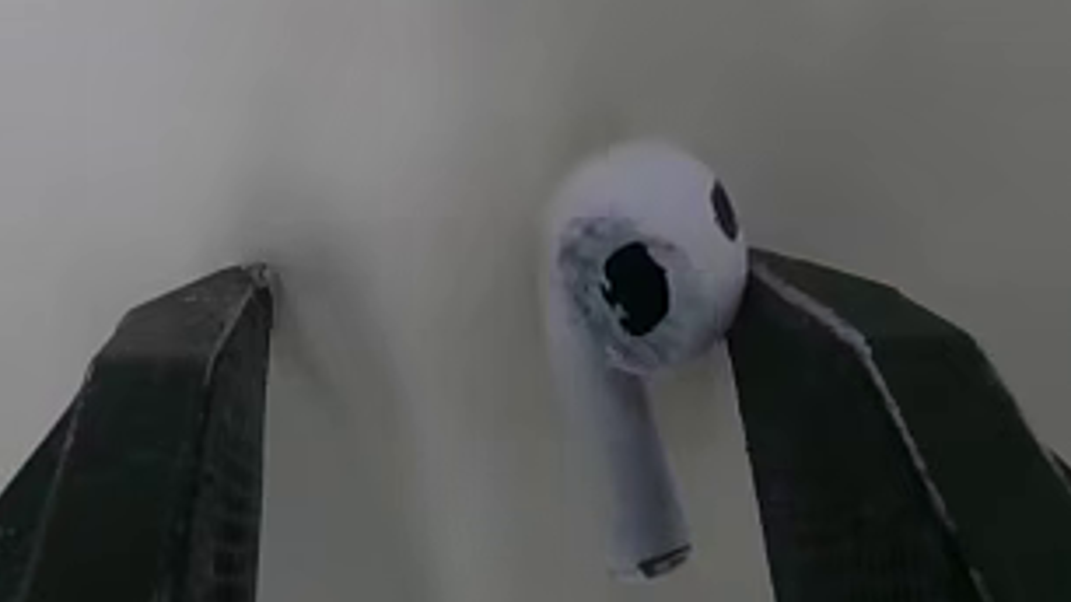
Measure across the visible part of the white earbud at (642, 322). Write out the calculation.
Real span ≈ 3.3 cm
Endpoints: (627, 579), (653, 142)
Span in the image = √((653 − 627)² + (579 − 142)²) = 438 px
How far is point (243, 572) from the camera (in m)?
0.083
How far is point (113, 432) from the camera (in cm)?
7.3
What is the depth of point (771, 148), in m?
0.099
